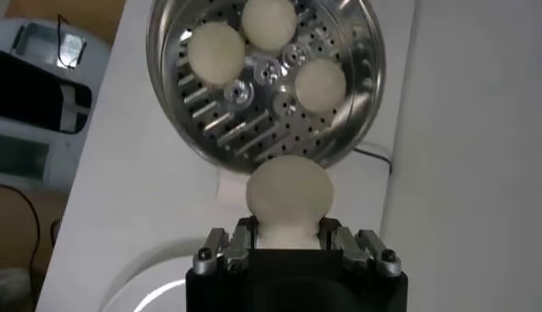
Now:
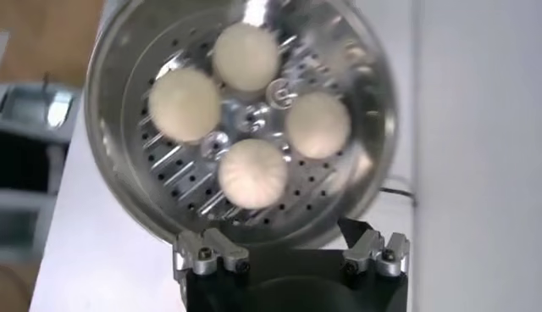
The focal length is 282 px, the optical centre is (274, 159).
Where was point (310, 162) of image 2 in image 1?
[310, 115]
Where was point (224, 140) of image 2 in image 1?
[244, 87]
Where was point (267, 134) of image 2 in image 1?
[278, 88]
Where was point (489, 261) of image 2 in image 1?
[438, 214]
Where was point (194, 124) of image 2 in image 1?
[222, 70]
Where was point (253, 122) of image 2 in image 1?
[269, 76]
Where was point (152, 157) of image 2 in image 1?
[184, 93]
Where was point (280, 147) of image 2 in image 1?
[288, 99]
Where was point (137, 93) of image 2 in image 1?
[177, 38]
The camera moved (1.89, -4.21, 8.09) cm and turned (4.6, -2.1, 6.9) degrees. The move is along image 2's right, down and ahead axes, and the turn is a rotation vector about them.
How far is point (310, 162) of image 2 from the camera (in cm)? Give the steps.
Same point in image 1: (310, 115)
Lens distortion: small
With the camera's turn undone = (310, 115) rotated by (-4.6, 2.1, -6.9) degrees = (316, 133)
Disparity in y = 133 − 162 = -29 px
Pixels from centre = 133 − 159 = -26 px
Depth = (focal length × move down − pixels from centre × move ahead) / disparity = (282 × (-4.21) − (-26) × 8.09) / (-29) = (-1187.22 − (-210.34)) / (-29) = -976.88 / (-29) = 33.7 cm
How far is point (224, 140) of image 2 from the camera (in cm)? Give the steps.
Same point in image 1: (244, 87)
Lens distortion: small
With the camera's turn undone = (244, 87) rotated by (-4.6, 2.1, -6.9) degrees = (248, 114)
Disparity in y = 114 − 140 = -26 px
Pixels from centre = 114 − 159 = -45 px
Depth = (focal length × move down − pixels from centre × move ahead) / disparity = (282 × (-4.21) − (-45) × 8.09) / (-26) = (-1187.22 − (-364.05)) / (-26) = -823.17 / (-26) = 31.7 cm
